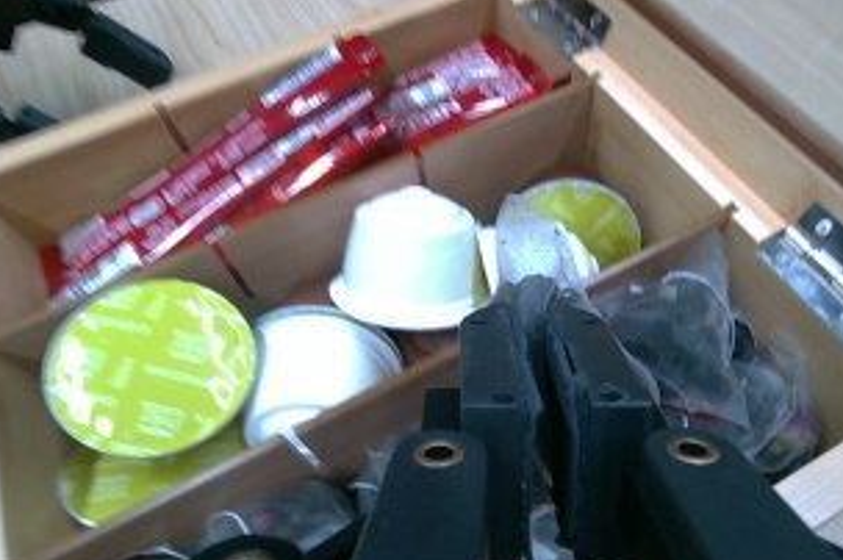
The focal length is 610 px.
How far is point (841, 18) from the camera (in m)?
0.330
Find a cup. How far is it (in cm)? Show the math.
Location: (409, 284)
Opposite edges: (409, 187), (409, 328)
Apparent size = 328 - 187 = 141 px
Physical size: about 4.5 cm
Distance from the camera = focal length * physical size / apparent size = 610 * 4.5 / 141 = 19.5 cm
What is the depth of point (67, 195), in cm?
21.9
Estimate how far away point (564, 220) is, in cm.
20.4
